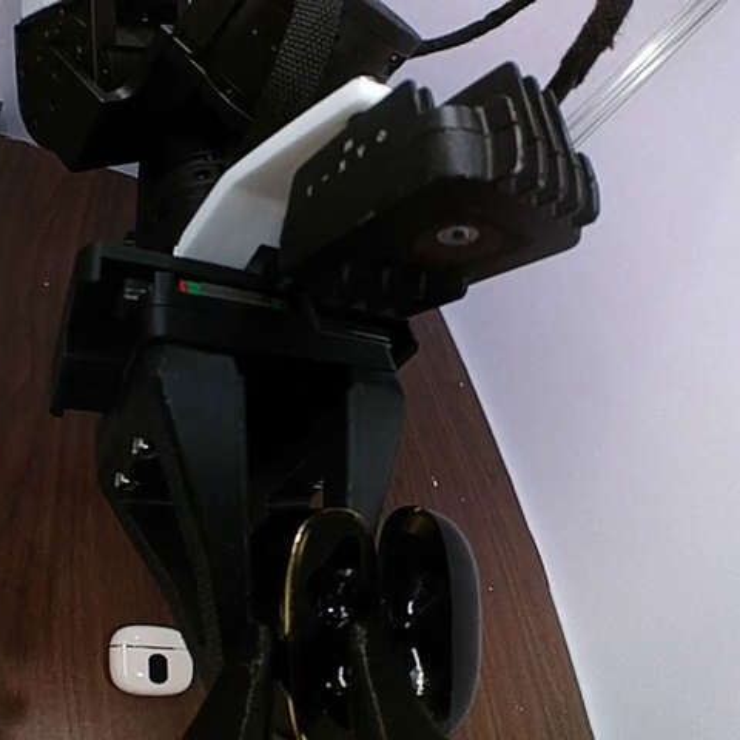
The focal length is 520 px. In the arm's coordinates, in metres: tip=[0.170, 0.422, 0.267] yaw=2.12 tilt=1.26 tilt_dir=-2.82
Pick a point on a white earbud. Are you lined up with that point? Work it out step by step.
White earbud: pixel (150, 662)
Spot straight below the gripper: (312, 646)
Gap right in the image ≈ 0.040 m, ignoring height (the point only appears left of the landing spot because of the viewpoint)
Gap up in the image ≈ 0.037 m, ignoring height (the point only appears below the landing spot because of the viewpoint)
Image right, in the arm's axes = (cos(yaw), sin(yaw)) = (cos(2.12), sin(2.12)) = (-0.522, 0.853)
Image up, in the arm's axes = (-sin(yaw), cos(yaw)) = (-0.853, -0.522)
Move = gap right × image right + gap up × image up = 0.040 × (-0.522, 0.853) + 0.037 × (-0.853, -0.522) = (-0.052, 0.015) m
New position = tip + move = (0.170, 0.422) + (-0.052, 0.015) = (0.118, 0.437) m
Length of the move = √((-0.052)² + 0.015²) = 0.054 m
Lined up (within 0.02 m)? 0.054 ≥ 0.02, so no
